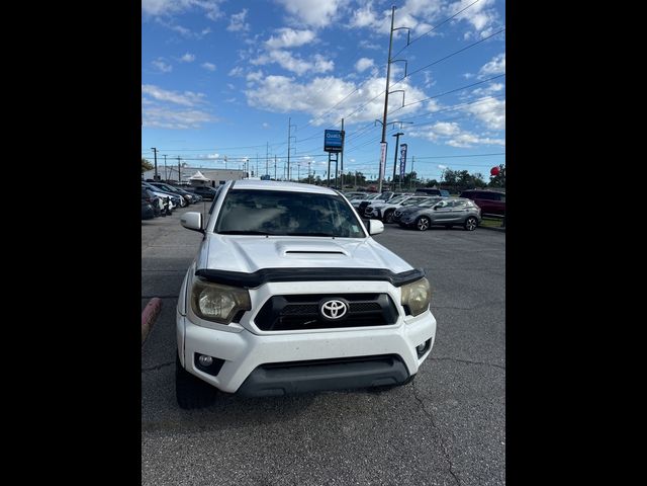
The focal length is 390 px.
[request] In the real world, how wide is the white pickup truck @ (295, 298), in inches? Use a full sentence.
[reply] The width across the white pickup truck @ (295, 298) works out to 73.8 inches.
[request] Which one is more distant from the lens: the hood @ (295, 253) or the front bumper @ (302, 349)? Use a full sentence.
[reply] Checking the hood @ (295, 253) against the front bumper @ (302, 349), the farther from the camera turns out to be the hood.
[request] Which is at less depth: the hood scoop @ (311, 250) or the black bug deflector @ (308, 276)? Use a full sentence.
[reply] From the camera's viewpoint, the closer of the hood scoop @ (311, 250) and the black bug deflector @ (308, 276) is the black bug deflector.
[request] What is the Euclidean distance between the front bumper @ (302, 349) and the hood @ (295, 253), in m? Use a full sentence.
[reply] The direct distance between the front bumper @ (302, 349) and the hood @ (295, 253) works out to 0.881 metres.
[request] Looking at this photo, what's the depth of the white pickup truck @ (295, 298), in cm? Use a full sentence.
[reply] Along the camera's viewing axis, the white pickup truck @ (295, 298) is 278.7 centimetres out.
